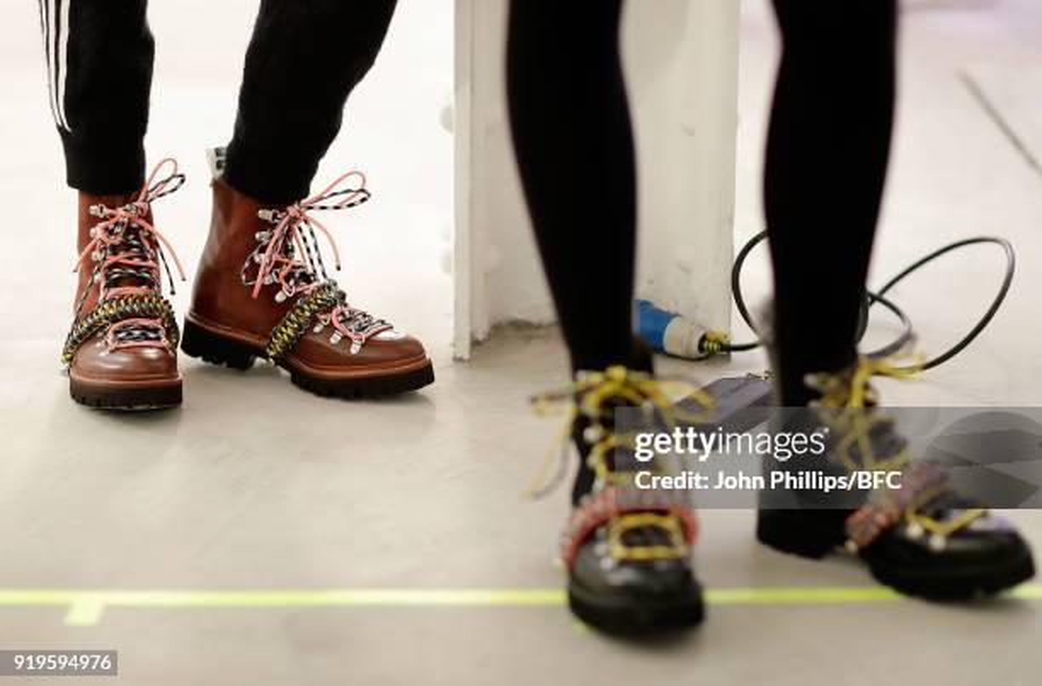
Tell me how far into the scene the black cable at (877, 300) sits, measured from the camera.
232.1 cm
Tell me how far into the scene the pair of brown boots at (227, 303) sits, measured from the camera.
214.8 cm
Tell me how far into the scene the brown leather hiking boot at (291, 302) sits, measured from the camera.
214.3 cm
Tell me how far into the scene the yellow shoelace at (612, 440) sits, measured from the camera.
170.8 cm
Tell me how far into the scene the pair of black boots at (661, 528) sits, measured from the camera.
171.1 cm
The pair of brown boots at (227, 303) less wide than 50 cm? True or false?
true
